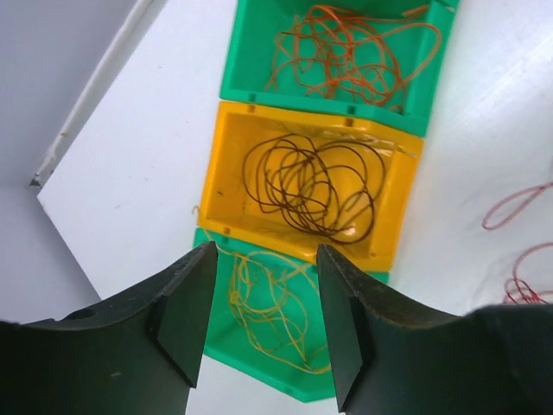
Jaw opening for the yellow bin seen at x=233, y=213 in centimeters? 11.7
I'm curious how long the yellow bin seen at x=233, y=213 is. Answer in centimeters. 18.0
